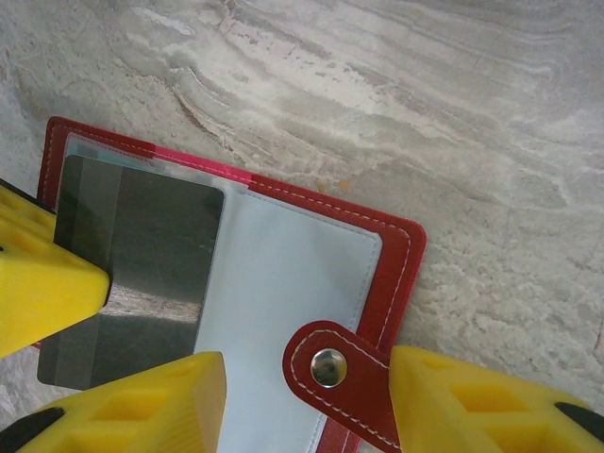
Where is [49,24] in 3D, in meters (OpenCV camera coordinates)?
(-0.115, -0.092, 0.165)

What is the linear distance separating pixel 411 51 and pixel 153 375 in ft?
0.34

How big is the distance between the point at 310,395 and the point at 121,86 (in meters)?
0.14

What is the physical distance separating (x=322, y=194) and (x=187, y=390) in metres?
0.07

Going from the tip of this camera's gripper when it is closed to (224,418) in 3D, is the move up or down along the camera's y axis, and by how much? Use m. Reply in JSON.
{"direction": "down", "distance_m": 0.033}

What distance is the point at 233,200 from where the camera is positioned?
0.13 meters

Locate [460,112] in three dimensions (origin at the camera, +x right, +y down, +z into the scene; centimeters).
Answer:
(4.2, -3.1, 9.8)

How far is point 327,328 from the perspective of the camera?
0.10 meters

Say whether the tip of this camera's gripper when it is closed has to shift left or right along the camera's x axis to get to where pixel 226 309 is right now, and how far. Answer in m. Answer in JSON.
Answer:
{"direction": "left", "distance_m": 0.027}

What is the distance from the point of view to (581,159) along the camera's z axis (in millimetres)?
88

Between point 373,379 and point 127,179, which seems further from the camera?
point 127,179

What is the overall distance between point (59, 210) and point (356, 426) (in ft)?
0.38

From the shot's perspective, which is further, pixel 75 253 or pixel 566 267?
pixel 75 253

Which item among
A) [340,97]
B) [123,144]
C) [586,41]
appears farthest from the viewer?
[123,144]

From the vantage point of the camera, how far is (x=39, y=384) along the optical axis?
0.18m

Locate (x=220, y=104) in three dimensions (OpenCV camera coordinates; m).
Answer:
(-0.029, -0.043, 0.129)

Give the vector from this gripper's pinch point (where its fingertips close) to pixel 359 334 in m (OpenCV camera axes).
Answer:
(0.016, -0.003, 0.017)

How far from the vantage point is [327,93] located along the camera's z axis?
113 millimetres

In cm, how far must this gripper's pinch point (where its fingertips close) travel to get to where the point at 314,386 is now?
1.2

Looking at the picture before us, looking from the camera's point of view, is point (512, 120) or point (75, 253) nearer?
point (512, 120)

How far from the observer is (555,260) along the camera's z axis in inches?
3.57

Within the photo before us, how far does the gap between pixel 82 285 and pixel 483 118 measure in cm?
13.0

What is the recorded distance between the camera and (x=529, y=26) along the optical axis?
91mm

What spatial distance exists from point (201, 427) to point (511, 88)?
108 millimetres

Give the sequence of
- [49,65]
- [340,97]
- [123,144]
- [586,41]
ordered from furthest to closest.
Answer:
[49,65] > [123,144] > [340,97] > [586,41]

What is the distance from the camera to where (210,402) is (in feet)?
0.27

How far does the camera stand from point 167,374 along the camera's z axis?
0.254 feet
